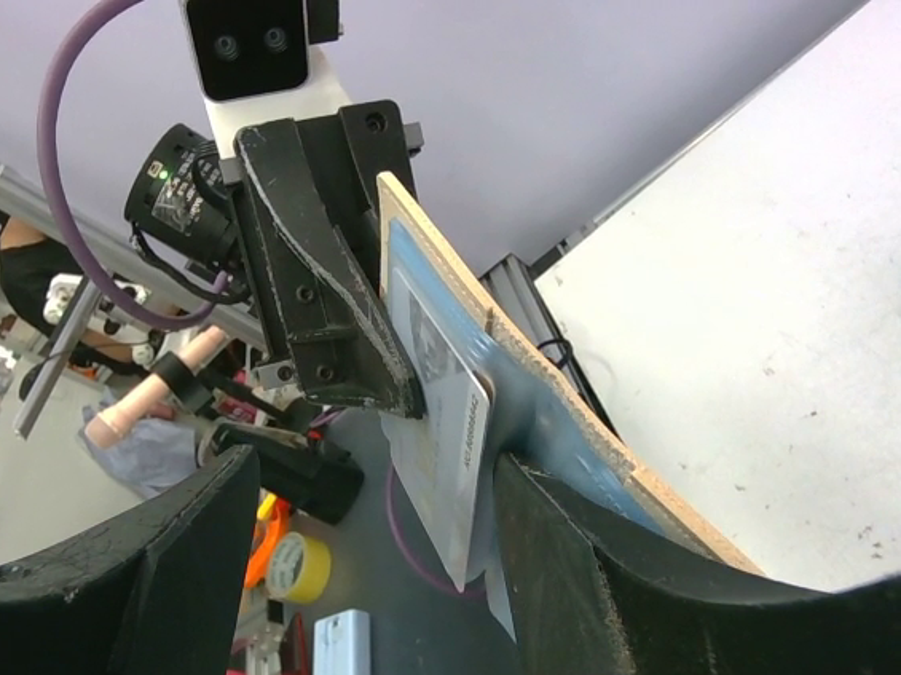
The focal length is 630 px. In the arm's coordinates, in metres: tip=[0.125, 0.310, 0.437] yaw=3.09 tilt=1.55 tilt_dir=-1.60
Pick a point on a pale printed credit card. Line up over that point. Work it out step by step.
Pale printed credit card: pixel (448, 428)
Spot straight below the gripper: (450, 498)
Error right in the picture ≈ 0.012 m
Error up in the picture ≈ 0.010 m
Picture right, in the arm's axes = (cos(yaw), sin(yaw)) = (cos(3.09), sin(3.09)) = (-0.999, 0.052)
Picture up, in the arm's axes = (-sin(yaw), cos(yaw)) = (-0.052, -0.999)
Move = error right * picture right + error up * picture up = 0.012 * (-0.999, 0.052) + 0.010 * (-0.052, -0.999) = (-0.013, -0.009) m
New position = tip + move = (0.125, 0.310) + (-0.013, -0.009) = (0.112, 0.301) m
Distance to move = sqrt((-0.013)^2 + (-0.009)^2) = 0.016 m
Already lined up (within 0.02 m)? 0.016 < 0.02, so yes
